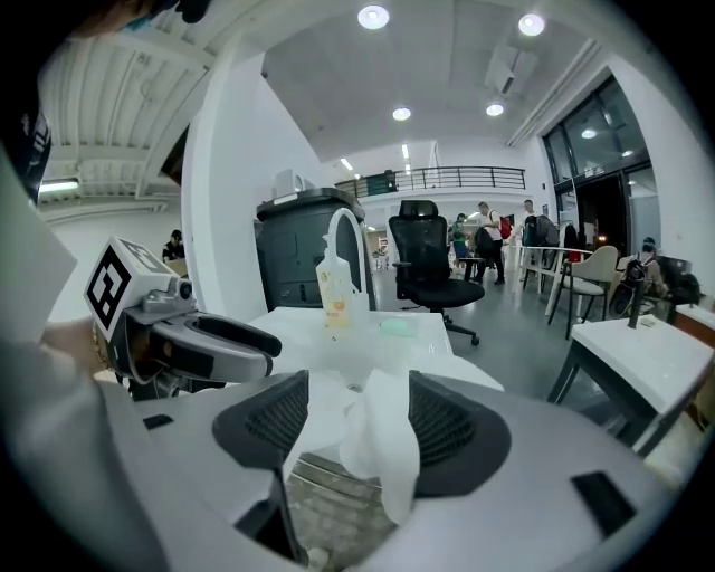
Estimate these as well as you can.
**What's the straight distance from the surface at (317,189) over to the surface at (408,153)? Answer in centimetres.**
About 613.8 cm, straight-line.

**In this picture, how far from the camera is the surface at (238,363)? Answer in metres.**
0.106 m.

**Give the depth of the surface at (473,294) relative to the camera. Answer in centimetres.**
94.0 cm or so.

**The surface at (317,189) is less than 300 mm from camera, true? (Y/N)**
N.

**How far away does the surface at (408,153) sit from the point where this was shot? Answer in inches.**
About 184.1 in from the camera.

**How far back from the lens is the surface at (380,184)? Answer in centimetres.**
The camera is 530.5 cm from the surface at (380,184).

